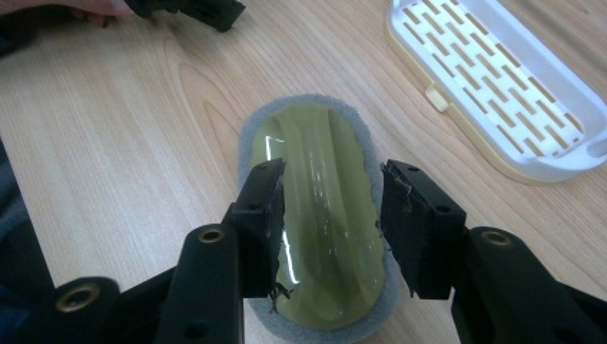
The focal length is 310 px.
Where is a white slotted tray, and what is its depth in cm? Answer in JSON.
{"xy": [501, 79], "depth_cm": 20.5}
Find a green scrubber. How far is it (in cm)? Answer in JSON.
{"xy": [322, 215], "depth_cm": 14.3}
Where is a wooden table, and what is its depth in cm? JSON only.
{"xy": [108, 144], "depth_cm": 20.0}
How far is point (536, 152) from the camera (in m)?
0.187
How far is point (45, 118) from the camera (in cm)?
20.7
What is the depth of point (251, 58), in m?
0.225
